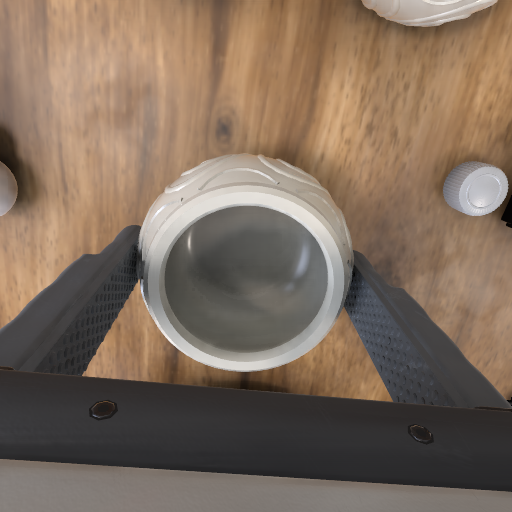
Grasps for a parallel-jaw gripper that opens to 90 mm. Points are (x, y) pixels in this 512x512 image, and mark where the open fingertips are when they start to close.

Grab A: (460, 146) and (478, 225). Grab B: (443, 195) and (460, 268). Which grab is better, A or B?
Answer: A

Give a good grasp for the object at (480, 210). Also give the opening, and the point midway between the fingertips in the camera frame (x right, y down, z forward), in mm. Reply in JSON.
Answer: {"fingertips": [[450, 226], [491, 144]], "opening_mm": 53, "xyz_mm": [134, -43, 240]}

